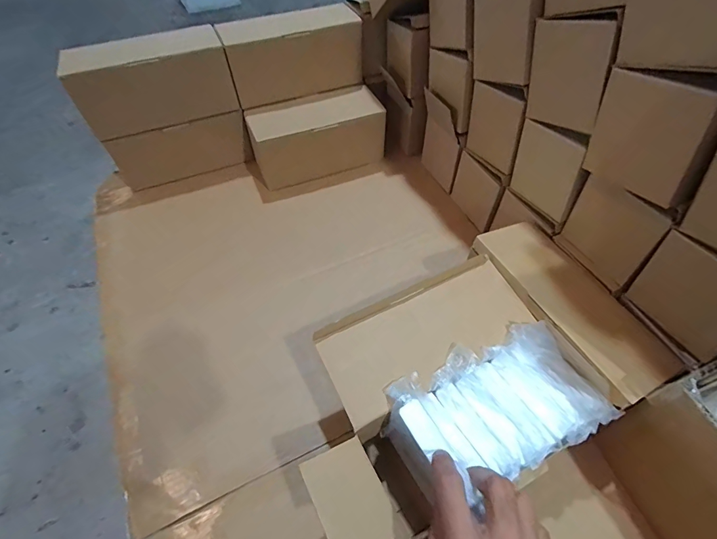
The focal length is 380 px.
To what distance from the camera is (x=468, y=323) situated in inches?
14.94

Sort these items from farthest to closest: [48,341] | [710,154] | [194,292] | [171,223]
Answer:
1. [48,341]
2. [171,223]
3. [194,292]
4. [710,154]

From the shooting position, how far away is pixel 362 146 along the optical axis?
2.143 ft

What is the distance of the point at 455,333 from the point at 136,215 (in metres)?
0.54

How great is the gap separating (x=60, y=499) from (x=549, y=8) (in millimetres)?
1527

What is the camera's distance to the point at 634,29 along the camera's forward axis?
1.100 feet

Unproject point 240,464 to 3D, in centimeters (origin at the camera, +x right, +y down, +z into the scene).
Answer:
(-12.4, 20.5, 39.9)

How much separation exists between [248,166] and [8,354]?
53.40 inches

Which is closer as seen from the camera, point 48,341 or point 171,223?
point 171,223

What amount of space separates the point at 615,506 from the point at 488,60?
1.831ft

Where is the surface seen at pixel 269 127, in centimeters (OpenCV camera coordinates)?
(-13.6, -21.7, 57.9)

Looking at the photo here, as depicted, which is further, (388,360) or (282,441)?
(282,441)

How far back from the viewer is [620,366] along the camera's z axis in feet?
1.15

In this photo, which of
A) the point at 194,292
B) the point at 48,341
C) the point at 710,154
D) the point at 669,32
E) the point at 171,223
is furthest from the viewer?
the point at 48,341

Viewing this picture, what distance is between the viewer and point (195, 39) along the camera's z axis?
0.53m

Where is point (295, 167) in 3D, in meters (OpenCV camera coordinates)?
(-0.105, -0.170, 0.631)

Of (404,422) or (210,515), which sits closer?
(404,422)

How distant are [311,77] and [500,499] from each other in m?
0.64

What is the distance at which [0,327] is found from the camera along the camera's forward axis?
1.45 meters

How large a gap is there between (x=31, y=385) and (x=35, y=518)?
467 mm

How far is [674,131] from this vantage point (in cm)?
29.6

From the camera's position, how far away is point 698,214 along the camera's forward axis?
315 millimetres

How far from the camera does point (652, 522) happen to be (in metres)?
0.36
